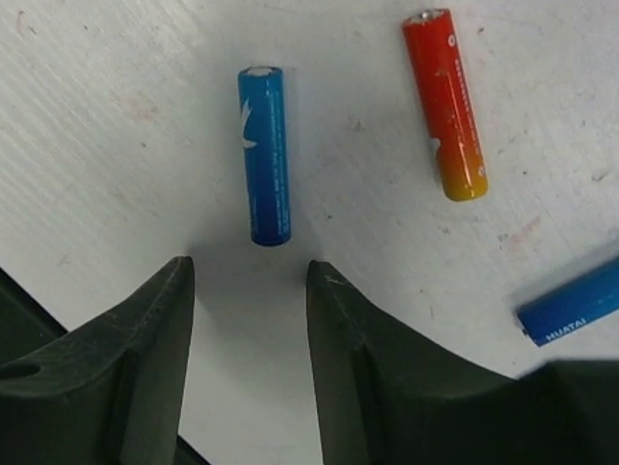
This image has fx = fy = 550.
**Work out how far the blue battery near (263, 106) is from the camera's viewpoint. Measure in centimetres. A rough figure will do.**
The blue battery near (263, 106) appears at a camera distance of 12 cm.

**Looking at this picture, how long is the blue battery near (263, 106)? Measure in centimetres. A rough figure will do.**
The maximum extent of the blue battery near (263, 106) is roughly 4 cm.

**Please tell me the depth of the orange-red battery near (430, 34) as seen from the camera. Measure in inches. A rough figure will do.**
Seen from the camera, the orange-red battery near (430, 34) lies at a depth of 4 in.

